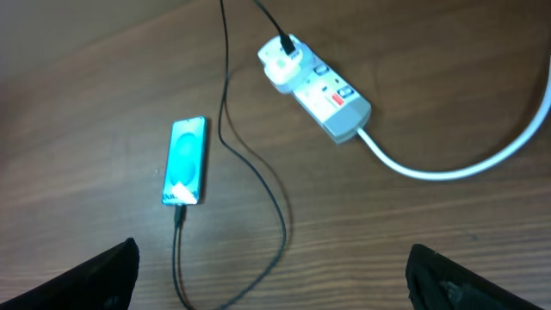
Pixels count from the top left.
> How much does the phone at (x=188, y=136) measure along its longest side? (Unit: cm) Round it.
15
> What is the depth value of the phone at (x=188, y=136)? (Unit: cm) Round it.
46
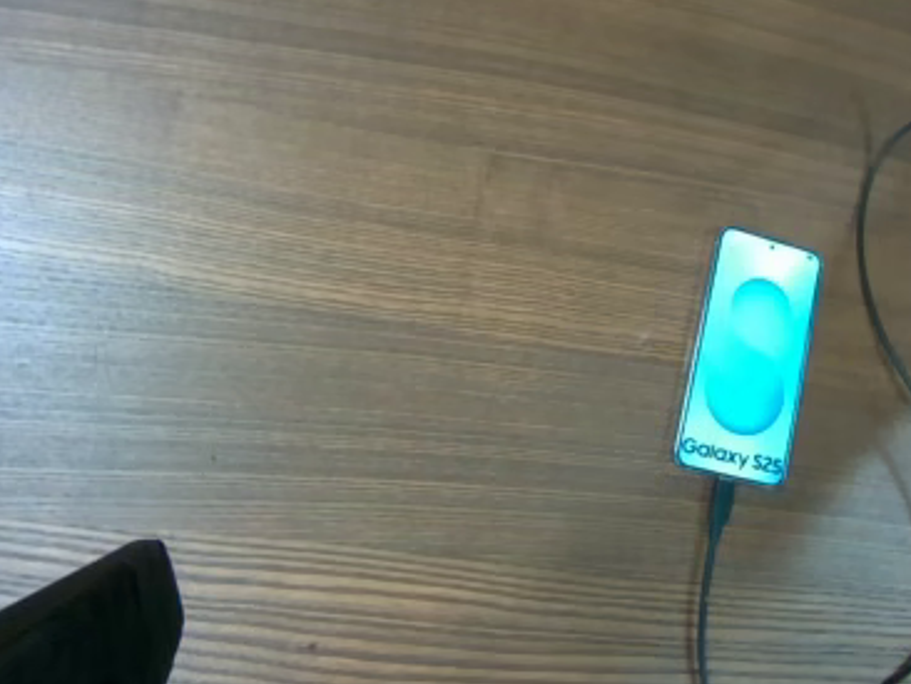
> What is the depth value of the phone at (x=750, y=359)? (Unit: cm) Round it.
48
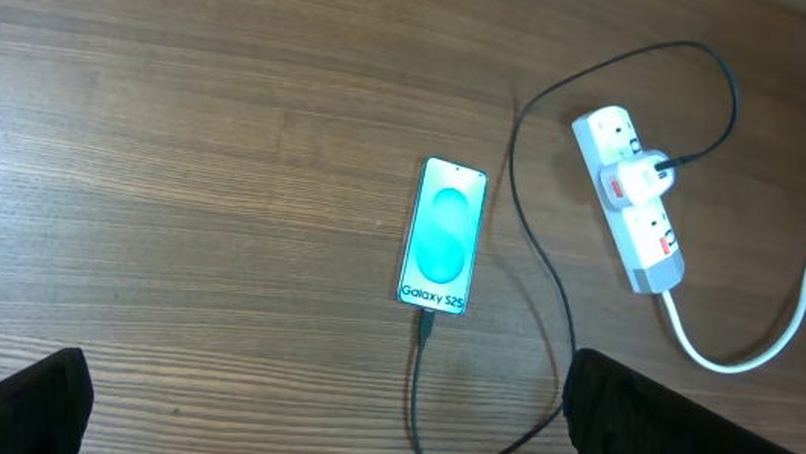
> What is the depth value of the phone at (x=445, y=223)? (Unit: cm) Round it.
48
